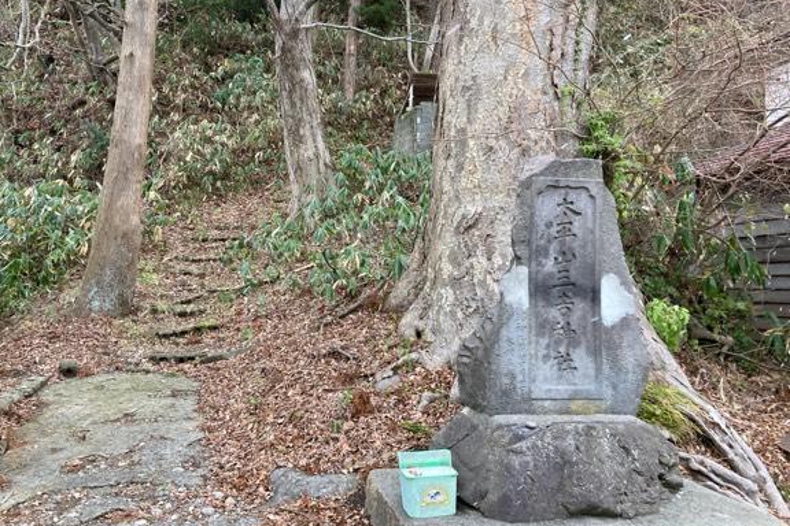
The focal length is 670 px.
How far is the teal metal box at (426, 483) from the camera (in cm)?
300.0
